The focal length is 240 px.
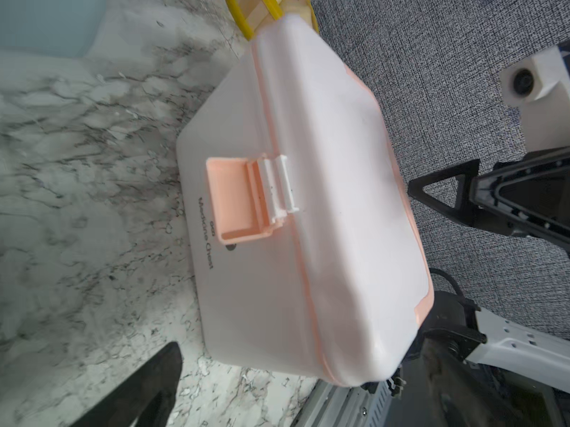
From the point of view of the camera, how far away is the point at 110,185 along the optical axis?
185 mm

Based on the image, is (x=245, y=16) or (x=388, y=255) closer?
(x=388, y=255)

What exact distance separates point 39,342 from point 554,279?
79.6cm

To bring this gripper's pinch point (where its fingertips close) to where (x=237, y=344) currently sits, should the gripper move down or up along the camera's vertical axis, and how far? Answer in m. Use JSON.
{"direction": "down", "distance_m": 0.033}

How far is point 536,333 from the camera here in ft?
1.025

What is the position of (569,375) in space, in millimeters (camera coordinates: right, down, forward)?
(370, 198, 287)

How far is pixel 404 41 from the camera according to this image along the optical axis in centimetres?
56.6

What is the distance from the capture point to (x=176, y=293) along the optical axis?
19.7cm

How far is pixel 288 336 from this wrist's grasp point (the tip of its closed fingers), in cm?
3.9

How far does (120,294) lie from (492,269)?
28.33 inches

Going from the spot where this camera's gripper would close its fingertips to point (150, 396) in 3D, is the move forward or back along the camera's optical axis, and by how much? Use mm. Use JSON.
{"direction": "back", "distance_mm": 19}

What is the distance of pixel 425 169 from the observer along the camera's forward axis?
1.947 feet

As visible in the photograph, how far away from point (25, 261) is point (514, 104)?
1.210 ft

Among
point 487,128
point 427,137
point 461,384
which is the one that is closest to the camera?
point 461,384

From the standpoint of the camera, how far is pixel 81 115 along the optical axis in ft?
0.608

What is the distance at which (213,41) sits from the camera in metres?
0.315

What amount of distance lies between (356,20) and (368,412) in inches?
31.23

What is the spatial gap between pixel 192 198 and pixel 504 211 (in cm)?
23.5

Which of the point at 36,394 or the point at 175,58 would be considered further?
the point at 175,58

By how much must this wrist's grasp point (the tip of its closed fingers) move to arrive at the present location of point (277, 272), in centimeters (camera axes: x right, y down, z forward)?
(-0.8, -2.1, 4.1)

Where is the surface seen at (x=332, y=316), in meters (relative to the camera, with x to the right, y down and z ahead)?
(0.023, 0.047, 0.113)

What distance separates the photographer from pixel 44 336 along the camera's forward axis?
0.462ft

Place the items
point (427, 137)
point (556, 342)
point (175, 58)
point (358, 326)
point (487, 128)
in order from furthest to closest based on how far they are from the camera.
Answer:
point (427, 137), point (487, 128), point (556, 342), point (175, 58), point (358, 326)

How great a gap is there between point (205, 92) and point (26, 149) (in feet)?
0.552

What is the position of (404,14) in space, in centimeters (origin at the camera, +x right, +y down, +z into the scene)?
(28.2, -43.9, 55.6)

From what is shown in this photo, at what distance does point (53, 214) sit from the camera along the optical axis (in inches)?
6.23

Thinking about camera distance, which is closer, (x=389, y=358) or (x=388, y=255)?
(x=389, y=358)
